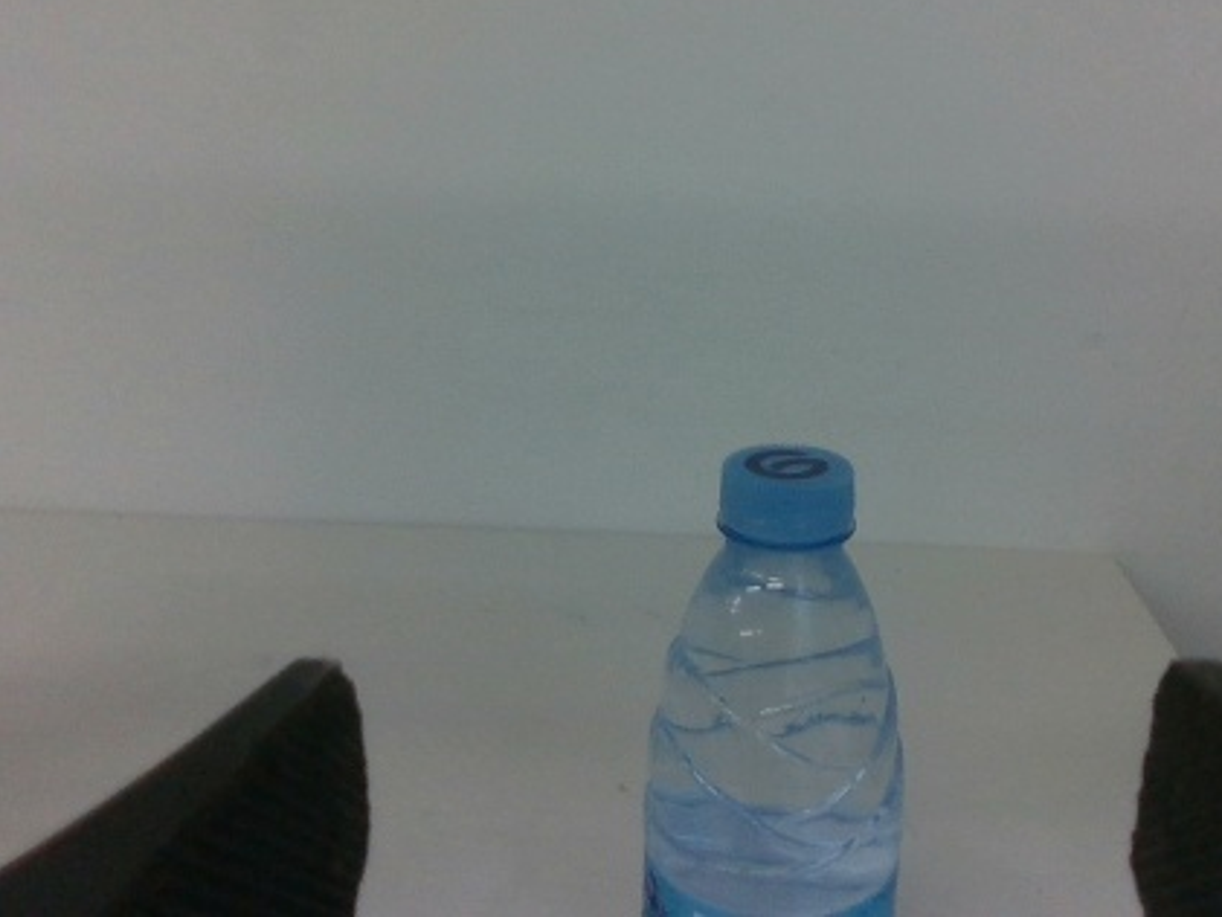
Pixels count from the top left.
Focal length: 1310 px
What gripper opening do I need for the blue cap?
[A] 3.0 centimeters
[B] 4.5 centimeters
A
